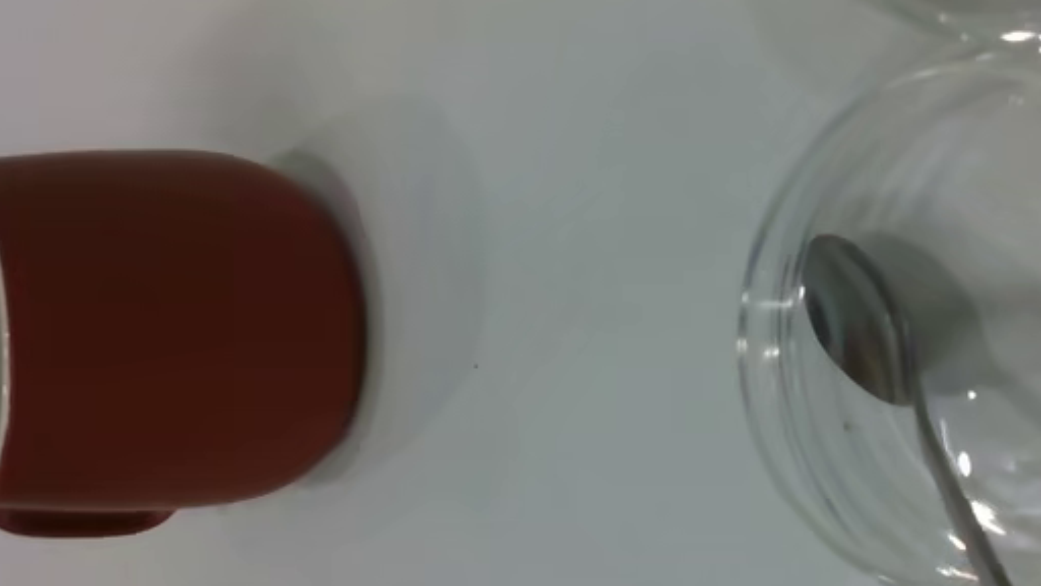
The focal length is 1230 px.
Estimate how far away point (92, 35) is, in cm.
42.6
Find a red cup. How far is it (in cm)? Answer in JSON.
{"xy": [169, 324], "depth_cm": 28.6}
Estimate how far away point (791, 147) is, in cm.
21.2
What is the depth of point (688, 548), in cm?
23.6
